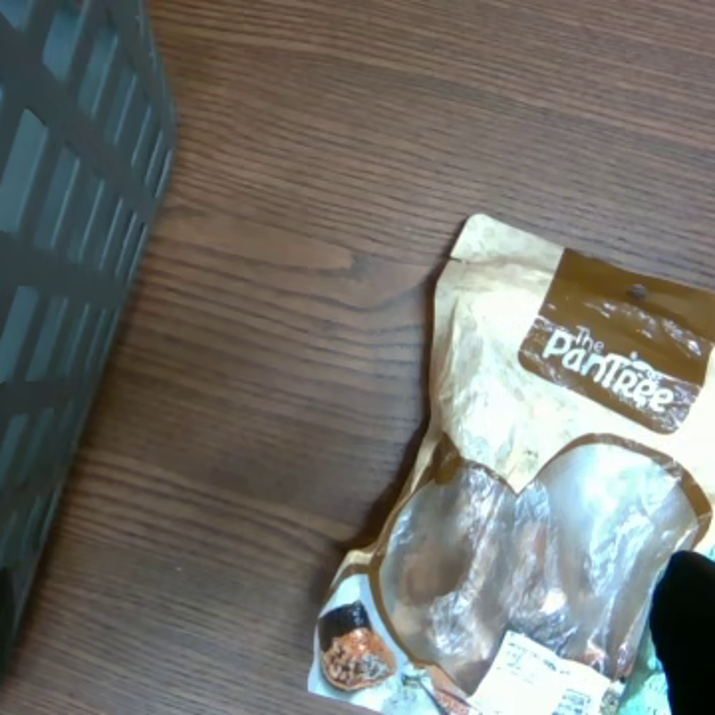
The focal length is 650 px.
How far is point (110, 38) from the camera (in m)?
0.179
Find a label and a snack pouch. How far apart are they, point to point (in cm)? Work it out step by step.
Label: pixel (622, 334), depth: about 26.2 cm
Snack pouch: pixel (628, 394), depth: about 25.9 cm
Offset in the image plane: about 2.4 cm
Depth offset = 26.2 - 25.9 = 0.3 cm
Straight-line distance = sqrt(offset in the image plane^2 + depth offset^2) = sqrt(2.4^2 + 0.3^2) = 2.4 cm
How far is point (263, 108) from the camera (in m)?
0.306
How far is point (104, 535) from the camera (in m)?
0.304
